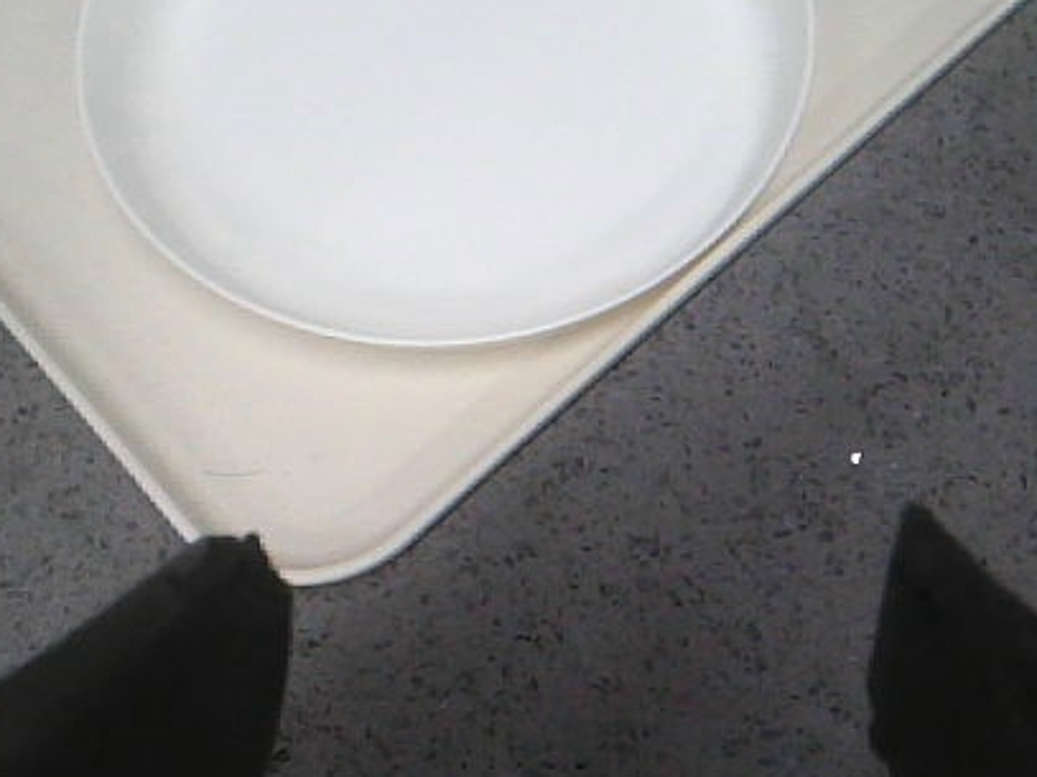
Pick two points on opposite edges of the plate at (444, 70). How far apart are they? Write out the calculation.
Actual span ≈ 18.3 cm
Opposite edges: (80, 68), (808, 68)
Span in the image = 808 - 80 = 728 px
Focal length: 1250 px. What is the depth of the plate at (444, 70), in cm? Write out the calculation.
Depth = focal length · actual span / span in the image = 1250 · 18.3 / 728 = 31.4 cm
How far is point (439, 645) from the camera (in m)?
0.27
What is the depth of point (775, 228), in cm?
31.5
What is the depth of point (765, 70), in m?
0.32
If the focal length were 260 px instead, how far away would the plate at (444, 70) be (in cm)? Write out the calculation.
Depth = focal length · actual span / span in the image = 260 · 18.3 / 728 = 6.5 cm
